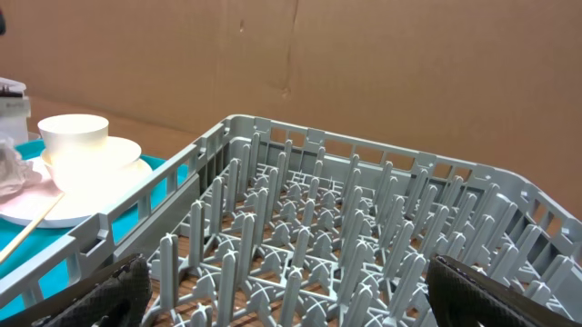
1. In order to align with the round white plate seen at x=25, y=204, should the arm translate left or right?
left
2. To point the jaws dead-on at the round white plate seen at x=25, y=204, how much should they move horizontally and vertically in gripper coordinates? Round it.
left 31 centimeters, down 11 centimeters
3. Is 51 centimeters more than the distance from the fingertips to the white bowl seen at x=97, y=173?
yep
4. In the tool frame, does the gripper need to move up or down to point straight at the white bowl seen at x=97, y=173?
down
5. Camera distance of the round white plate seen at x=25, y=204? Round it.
34 centimeters
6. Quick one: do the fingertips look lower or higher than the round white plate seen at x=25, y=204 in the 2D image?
lower
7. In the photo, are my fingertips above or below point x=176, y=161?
below
